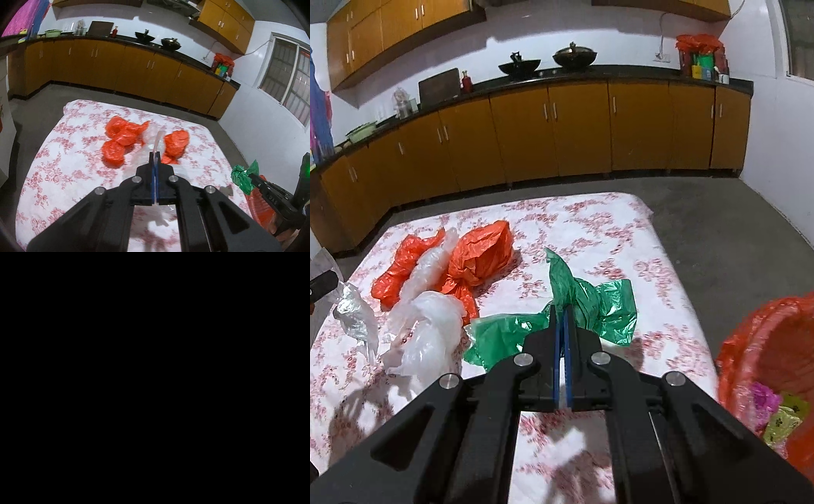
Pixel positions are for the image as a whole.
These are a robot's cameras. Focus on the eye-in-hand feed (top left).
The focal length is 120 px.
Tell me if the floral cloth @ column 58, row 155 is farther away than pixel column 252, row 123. Nope
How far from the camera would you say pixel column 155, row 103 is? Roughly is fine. 176 centimeters
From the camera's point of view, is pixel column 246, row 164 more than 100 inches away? Nope
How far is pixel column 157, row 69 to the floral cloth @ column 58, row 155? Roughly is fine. 149 centimeters
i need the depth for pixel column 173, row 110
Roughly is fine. 177 centimeters
